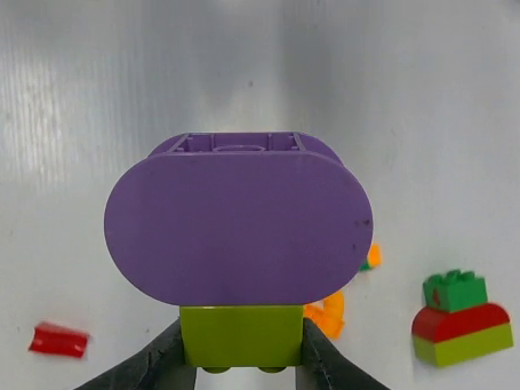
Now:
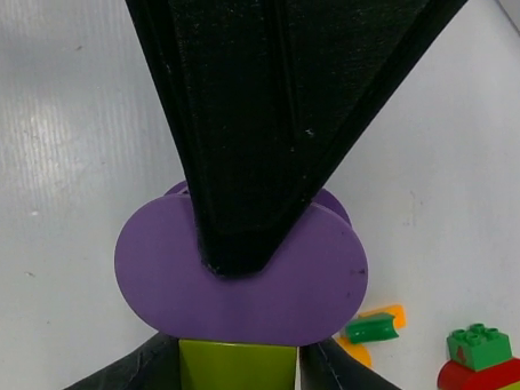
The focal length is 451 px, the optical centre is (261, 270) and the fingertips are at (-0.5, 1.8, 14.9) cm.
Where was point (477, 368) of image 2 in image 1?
[451, 310]
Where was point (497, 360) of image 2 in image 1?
[472, 303]
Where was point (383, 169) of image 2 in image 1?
[364, 104]
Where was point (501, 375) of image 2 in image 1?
[475, 319]
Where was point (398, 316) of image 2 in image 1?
[374, 255]
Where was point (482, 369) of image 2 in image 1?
[457, 311]
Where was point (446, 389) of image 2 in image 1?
[420, 334]
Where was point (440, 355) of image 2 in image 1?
[415, 299]
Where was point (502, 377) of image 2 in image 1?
[477, 321]
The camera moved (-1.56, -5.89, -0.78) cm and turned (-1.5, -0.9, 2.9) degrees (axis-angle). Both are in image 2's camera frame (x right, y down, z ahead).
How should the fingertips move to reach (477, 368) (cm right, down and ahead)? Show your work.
In image 1: (451, 310)
Lens distortion: small
With the camera's turn undone = (451, 310) rotated by (1.5, 0.9, -2.9) degrees = (461, 288)
Parallax in y = 288 - 368 = -80 px
Pixels from centre = 288 - 270 = 18 px
Depth = (focal length · move down - pixels from centre · move ahead) / parallax = (451 · (-5.89) - 18 · (-0.78)) / (-80) = (-2656.39 - (-14.04)) / (-80) = -2642.35 / (-80) = 33.0 cm
Right of the camera = (x - centre x) · depth / focal length = (477 - 261) · 33.0 / 451 = 15.8 cm
Down from the camera = (y - centre y) · depth / focal length = (368 - 270) · 33.0 / 451 = 7.2 cm
From the fingertips = (right, down, depth) - fingertips = (15.8, 7.2, 33.0) - (-0.5, 1.8, 14.9) = (16.3, 5.4, 18.1) cm
Would closing now pinch that exact spot? no
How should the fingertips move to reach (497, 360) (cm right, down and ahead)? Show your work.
In image 1: (472, 303)
Lens distortion: small
With the camera's turn undone = (472, 303) rotated by (1.5, 0.9, -2.9) degrees = (482, 280)
Parallax in y = 280 - 360 = -80 px
Pixels from centre = 280 - 270 = 10 px
Depth = (focal length · move down - pixels from centre · move ahead) / parallax = (451 · (-5.89) - 10 · (-0.78)) / (-80) = (-2656.39 - (-7.8)) / (-80) = -2648.59 / (-80) = 33.1 cm
Right of the camera ≈ 17.5 cm
Down from the camera ≈ 6.7 cm
From the fingertips = (right, down, depth) - fingertips = (17.5, 6.7, 33.1) - (-0.5, 1.8, 14.9) = (18.0, 4.9, 18.2) cm
Would closing now pinch that exact spot? no
